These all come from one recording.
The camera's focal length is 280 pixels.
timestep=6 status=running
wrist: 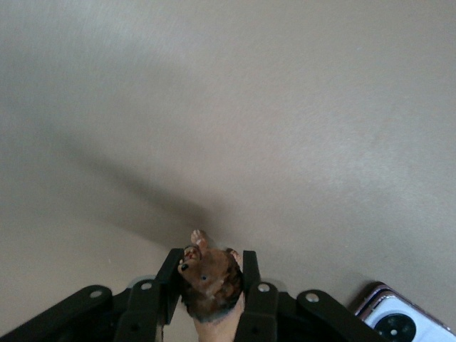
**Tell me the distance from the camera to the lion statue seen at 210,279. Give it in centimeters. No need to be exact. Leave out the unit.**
13

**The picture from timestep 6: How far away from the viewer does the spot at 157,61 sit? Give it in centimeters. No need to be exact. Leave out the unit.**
17

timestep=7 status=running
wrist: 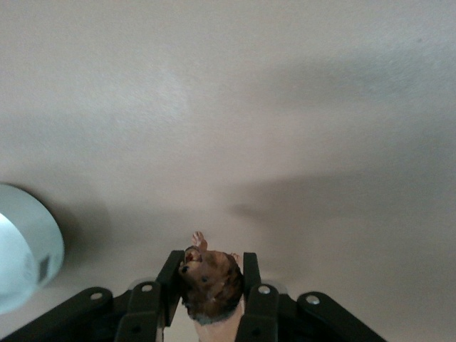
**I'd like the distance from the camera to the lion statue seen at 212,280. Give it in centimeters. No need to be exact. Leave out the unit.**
13

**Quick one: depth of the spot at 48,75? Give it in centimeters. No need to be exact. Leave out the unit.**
22

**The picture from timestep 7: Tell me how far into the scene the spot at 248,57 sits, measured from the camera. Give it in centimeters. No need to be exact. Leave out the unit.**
20

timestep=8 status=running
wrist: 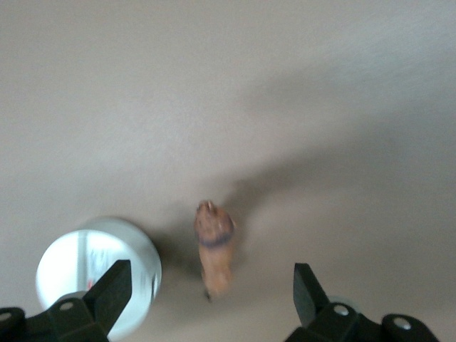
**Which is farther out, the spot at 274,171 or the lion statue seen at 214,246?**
spot at 274,171

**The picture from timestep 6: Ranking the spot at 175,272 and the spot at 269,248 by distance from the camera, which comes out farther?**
spot at 269,248

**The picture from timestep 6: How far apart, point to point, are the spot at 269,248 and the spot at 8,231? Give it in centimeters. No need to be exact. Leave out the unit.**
18

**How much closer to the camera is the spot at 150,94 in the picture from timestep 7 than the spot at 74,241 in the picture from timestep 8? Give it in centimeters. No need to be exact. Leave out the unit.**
4

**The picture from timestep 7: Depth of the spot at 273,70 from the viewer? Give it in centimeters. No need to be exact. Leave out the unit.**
20

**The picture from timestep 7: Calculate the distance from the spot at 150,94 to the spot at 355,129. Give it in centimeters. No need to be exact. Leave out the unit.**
16

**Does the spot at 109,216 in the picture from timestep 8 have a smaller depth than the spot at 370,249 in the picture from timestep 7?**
no

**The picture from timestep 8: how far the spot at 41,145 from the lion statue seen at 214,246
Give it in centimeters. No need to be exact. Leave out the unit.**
21

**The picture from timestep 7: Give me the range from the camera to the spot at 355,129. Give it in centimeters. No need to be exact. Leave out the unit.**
21

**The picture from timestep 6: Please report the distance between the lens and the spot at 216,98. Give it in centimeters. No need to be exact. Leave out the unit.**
17

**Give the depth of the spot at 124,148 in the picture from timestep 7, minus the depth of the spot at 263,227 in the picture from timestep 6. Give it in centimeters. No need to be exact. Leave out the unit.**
4

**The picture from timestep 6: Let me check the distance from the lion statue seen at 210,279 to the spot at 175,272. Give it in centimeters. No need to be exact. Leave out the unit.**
2

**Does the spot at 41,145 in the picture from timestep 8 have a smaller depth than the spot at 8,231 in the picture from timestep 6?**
no

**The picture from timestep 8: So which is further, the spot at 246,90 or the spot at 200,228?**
spot at 246,90

